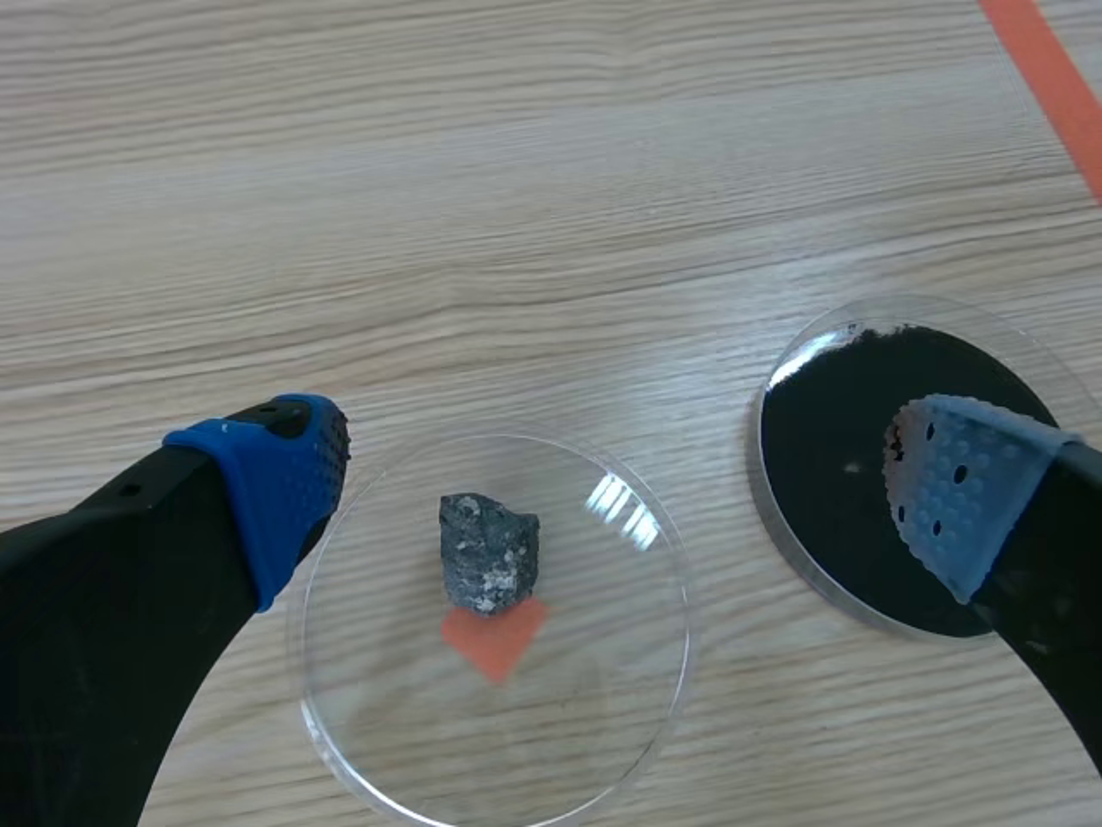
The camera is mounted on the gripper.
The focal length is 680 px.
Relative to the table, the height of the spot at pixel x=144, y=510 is 3.9 in.
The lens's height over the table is 6.7 in.
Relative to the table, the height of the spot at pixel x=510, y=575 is 0.7 in.
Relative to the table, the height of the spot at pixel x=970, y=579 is 3.2 in.
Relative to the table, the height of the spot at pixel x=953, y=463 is 3.3 in.
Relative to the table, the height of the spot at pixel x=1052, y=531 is 3.8 in.
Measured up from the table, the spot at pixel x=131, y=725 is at 3.6 in.
